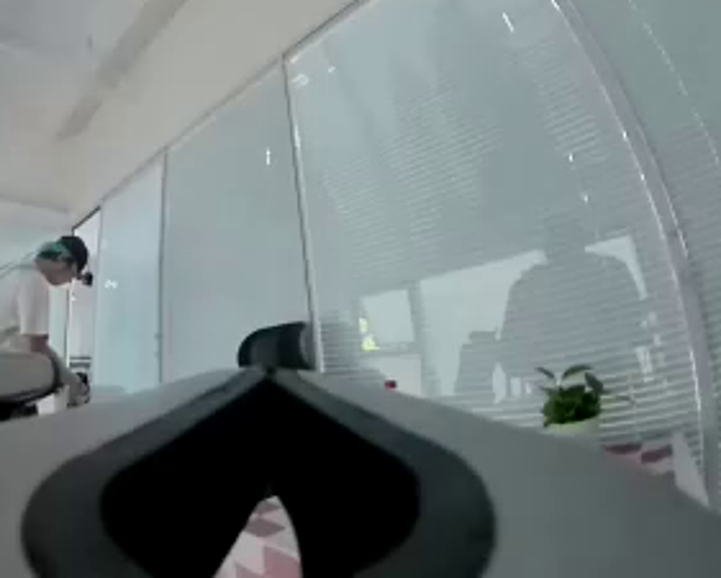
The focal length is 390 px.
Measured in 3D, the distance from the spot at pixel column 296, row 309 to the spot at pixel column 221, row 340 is 0.47 m.
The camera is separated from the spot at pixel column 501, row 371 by 1.07 m.
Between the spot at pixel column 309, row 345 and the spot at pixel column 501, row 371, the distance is 0.66 m.
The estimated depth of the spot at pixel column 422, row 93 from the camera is 1.18 m.
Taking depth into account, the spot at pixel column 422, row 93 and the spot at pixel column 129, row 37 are 2.59 m apart.
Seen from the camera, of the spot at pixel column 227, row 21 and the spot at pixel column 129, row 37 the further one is the spot at pixel column 129, row 37.
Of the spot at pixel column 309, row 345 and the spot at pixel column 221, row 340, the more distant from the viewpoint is the spot at pixel column 221, row 340.
